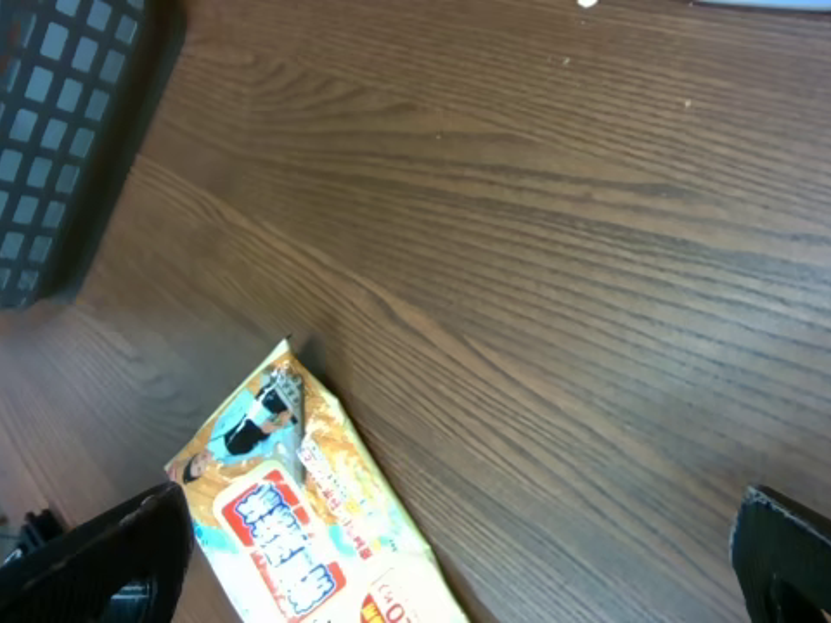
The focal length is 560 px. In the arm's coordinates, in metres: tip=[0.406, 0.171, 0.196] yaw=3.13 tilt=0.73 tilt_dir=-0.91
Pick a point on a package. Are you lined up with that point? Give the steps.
Package: pixel (315, 547)
Where the gripper would land if lowered vertically: (665, 425)
Error right in the picture ~ -0.198 m
Error up in the picture ~ -0.078 m
Picture right, in the arm's axes = (cos(yaw), sin(yaw)) = (cos(3.13), sin(3.13)) = (-1.000, 0.012)
Picture up, in the arm's axes = (-sin(yaw), cos(yaw)) = (-0.012, -1.000)
Move = error right * picture right + error up * picture up = -0.198 * (-1.000, 0.012) + (-0.078) * (-0.012, -1.000) = (0.199, 0.076) m
New position = tip + move = (0.406, 0.171) + (0.199, 0.076) = (0.605, 0.247) m
Distance to move = sqrt(0.199**2 + 0.076**2) = 0.213 m
Lined up (within 0.02 m)? 0.213 >= 0.02, so no
